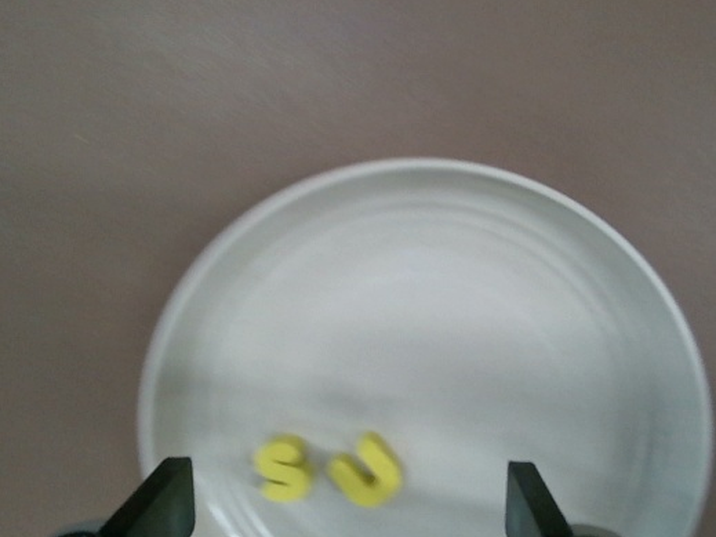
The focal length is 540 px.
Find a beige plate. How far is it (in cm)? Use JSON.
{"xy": [566, 318], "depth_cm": 19.6}
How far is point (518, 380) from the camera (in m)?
0.20
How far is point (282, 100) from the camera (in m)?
0.20
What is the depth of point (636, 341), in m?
0.19
